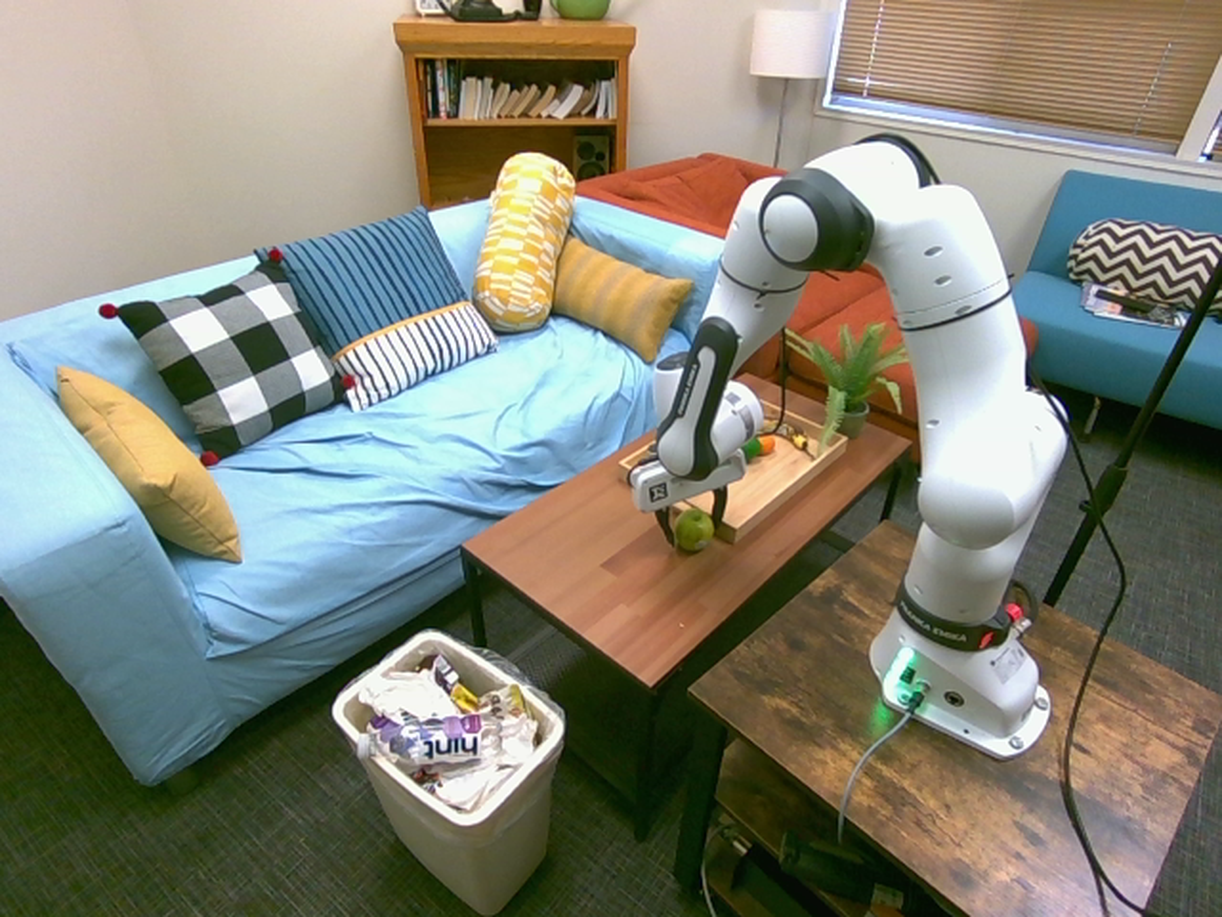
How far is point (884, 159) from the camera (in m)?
0.791
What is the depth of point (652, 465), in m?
1.233
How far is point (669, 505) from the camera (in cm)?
127.6
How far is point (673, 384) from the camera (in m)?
1.135
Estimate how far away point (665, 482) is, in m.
1.244
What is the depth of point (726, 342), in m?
0.956
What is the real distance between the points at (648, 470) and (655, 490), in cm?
3.6
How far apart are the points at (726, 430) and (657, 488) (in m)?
0.213
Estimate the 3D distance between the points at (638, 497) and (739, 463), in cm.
18.3
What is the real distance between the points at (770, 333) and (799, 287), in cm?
6.7
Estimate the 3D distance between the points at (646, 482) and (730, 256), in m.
0.417
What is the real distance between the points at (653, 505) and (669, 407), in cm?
18.4
